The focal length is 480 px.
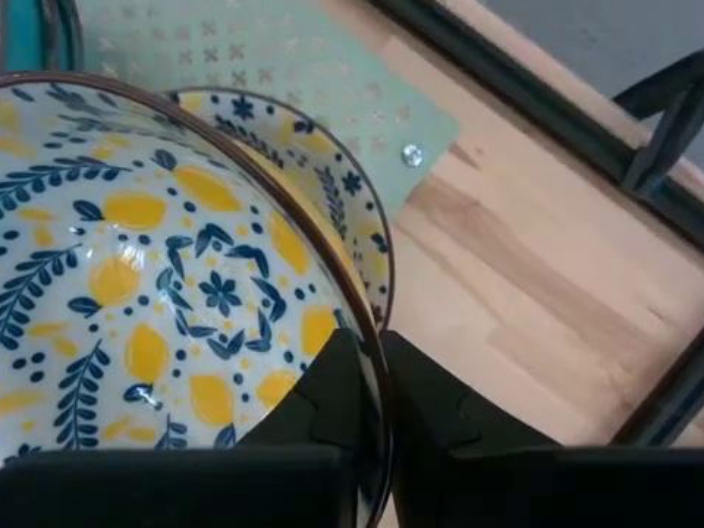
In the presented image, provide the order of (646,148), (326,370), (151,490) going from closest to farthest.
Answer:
(151,490) → (326,370) → (646,148)

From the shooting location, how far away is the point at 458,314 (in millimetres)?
342

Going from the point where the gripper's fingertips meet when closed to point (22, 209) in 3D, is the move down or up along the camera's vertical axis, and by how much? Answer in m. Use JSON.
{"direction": "up", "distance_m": 0.036}

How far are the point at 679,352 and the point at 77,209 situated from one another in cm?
38.1

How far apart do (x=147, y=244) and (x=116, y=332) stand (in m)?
0.03

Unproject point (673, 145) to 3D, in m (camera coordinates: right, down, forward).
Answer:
(0.196, -0.072, 0.303)

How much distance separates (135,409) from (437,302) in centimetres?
23.0

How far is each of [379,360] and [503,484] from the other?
0.147 ft

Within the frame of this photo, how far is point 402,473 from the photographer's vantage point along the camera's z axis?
0.263ft

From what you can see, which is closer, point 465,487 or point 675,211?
point 465,487

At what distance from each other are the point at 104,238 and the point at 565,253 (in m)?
0.30

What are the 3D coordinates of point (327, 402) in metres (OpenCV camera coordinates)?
(-0.004, 0.020, 0.070)

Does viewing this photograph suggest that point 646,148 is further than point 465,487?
Yes

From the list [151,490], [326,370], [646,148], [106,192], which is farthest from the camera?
[646,148]

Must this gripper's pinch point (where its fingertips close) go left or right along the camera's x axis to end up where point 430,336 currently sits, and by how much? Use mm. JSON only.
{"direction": "right", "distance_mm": 52}

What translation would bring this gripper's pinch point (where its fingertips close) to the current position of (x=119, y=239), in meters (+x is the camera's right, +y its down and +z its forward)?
(-0.079, -0.027, 0.042)

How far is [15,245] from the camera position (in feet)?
0.47

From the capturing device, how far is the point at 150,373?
156 millimetres

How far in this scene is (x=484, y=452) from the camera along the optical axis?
5.7 cm

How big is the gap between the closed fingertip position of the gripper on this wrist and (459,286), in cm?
24.3

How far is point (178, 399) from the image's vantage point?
0.16 meters

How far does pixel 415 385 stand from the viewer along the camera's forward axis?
0.08m

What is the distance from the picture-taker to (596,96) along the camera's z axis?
0.34 m

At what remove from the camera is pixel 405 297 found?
341 mm

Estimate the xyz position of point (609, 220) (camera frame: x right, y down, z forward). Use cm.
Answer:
(17.8, -3.0, 34.2)

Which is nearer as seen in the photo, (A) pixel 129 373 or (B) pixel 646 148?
(A) pixel 129 373

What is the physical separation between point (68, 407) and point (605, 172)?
0.35m
